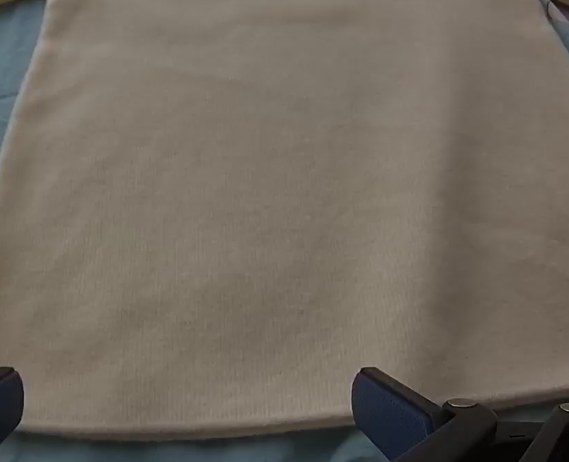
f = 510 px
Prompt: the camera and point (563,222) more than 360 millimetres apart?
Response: No.

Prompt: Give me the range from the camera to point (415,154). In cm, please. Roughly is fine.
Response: 26 centimetres.

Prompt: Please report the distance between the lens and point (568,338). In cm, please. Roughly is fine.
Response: 22 centimetres.

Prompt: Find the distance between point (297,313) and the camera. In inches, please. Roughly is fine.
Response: 8 inches.

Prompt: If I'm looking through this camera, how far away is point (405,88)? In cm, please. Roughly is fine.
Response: 29 centimetres.

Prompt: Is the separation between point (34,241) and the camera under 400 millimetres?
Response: Yes.

